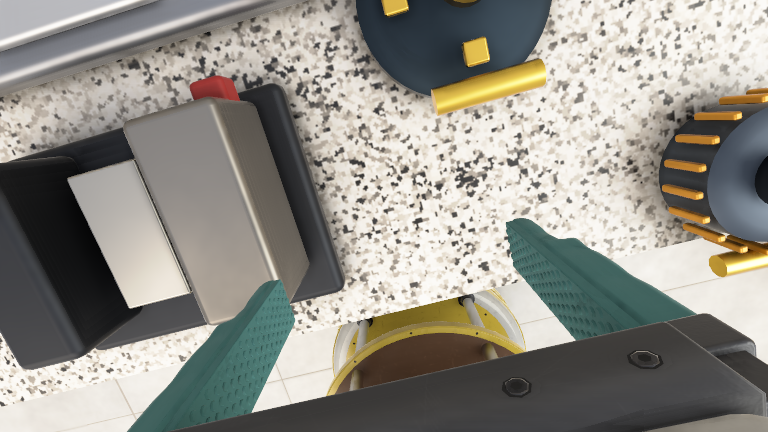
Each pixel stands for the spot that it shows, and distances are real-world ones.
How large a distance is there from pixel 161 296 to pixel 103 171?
0.094 metres

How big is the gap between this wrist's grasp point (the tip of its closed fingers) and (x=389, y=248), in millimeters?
153

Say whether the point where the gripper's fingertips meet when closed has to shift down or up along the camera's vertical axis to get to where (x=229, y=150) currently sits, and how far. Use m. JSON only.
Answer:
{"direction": "up", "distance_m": 0.067}

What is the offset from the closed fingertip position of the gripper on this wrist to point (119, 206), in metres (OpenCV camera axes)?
(-0.185, -0.034, 0.071)

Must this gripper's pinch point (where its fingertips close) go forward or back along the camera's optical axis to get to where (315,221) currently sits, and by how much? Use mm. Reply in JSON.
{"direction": "forward", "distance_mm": 124}

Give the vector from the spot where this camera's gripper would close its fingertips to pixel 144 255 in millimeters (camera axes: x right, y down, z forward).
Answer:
(-174, 0, 80)

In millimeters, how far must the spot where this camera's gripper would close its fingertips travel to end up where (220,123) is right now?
135

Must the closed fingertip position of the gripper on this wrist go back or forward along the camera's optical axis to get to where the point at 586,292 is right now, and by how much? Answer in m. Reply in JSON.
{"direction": "back", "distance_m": 0.081}

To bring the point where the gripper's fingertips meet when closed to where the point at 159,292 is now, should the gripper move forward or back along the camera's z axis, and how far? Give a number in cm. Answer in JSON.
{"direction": "forward", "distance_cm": 8.6}

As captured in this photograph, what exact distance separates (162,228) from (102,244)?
0.045 metres

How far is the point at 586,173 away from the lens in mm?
317

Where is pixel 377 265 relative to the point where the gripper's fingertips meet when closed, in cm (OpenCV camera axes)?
(-1.2, 1.7, 15.7)

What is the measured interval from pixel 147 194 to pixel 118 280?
0.228 ft

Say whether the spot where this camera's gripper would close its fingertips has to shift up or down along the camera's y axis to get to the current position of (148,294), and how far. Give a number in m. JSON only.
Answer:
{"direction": "down", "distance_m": 0.029}

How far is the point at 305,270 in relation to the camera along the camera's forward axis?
29.6 centimetres

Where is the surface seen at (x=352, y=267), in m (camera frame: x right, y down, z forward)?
(-0.029, 0.047, 0.341)

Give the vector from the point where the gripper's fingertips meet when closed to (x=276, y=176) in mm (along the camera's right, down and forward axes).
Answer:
(-88, -58, 102)

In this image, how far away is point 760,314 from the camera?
4.242 ft

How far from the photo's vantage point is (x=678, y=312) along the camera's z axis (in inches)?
3.33

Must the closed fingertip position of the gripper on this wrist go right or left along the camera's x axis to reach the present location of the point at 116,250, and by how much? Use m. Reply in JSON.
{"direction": "left", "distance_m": 0.193}
